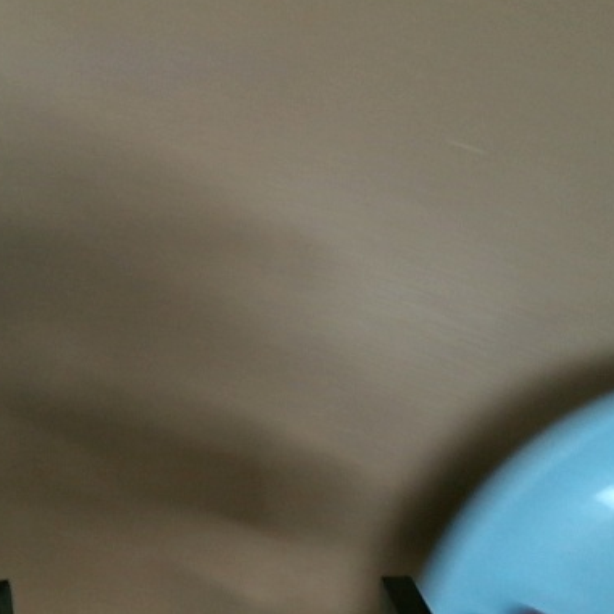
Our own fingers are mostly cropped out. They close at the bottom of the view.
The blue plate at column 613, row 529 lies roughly 13.6 cm from the fingertips.
